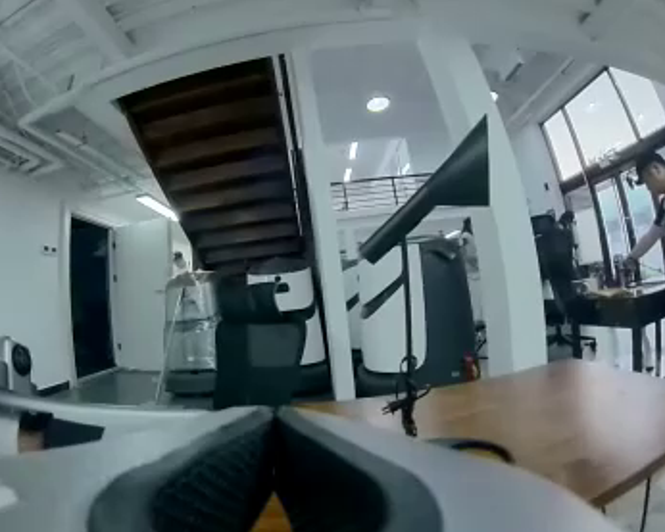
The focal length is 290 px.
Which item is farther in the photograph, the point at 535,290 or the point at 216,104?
the point at 216,104

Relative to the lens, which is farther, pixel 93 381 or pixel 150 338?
pixel 150 338

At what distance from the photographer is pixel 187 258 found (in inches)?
151.45

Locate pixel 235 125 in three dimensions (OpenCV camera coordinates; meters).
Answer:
(-0.778, -1.184, 2.187)

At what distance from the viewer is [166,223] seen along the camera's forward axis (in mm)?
3348

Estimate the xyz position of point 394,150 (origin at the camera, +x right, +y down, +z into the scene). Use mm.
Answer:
(1739, -3081, 7610)

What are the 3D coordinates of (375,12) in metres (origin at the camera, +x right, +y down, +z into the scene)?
(0.329, -1.548, 1.474)

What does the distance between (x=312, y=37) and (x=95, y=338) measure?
12.875ft

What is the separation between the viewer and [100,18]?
1.038 metres

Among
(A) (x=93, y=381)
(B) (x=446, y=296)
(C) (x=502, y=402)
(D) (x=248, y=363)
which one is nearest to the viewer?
(C) (x=502, y=402)

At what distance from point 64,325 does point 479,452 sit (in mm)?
3599

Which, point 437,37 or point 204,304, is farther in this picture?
point 204,304

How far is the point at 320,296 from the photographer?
7.698 feet

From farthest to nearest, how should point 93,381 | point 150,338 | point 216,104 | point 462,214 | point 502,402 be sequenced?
point 462,214 > point 150,338 > point 93,381 > point 216,104 > point 502,402

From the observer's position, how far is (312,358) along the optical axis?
2.239 metres

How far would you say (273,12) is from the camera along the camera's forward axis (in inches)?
56.84

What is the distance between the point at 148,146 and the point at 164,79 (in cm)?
73.4

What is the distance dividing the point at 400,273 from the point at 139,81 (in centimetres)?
217.8

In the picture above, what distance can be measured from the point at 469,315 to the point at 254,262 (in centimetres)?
238.0

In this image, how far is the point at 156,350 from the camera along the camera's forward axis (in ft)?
10.439

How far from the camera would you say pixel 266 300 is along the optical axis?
1.113m

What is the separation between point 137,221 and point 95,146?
1.871 metres

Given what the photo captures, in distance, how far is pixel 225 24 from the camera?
1.426 meters
